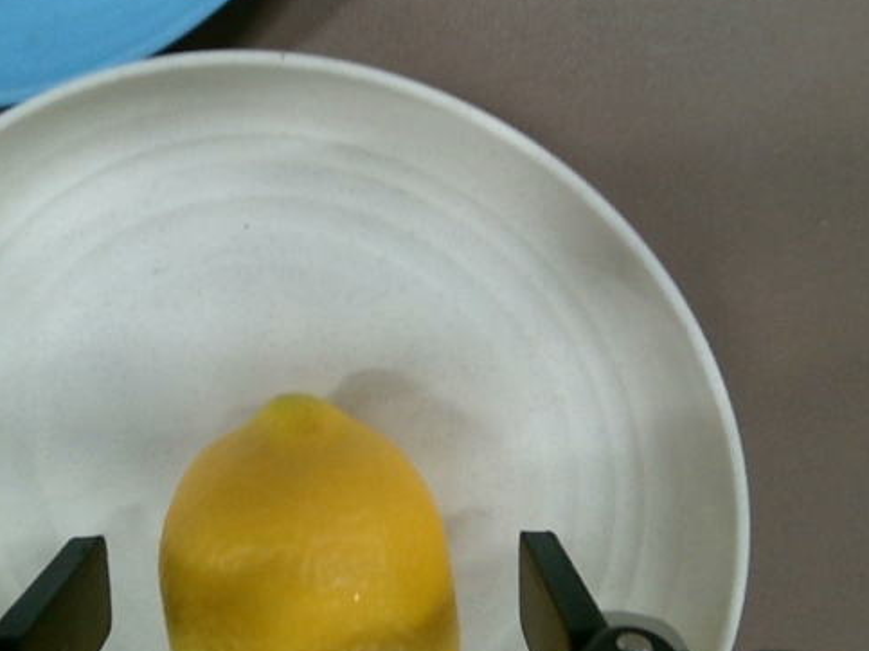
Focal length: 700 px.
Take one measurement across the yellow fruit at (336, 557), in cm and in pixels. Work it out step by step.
True size: about 5.9 cm
Endpoints: (161, 557), (448, 557)
Size in the image = 448 - 161 = 287 px
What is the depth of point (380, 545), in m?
0.132
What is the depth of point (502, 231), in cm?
14.9
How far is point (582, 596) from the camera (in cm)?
12.0
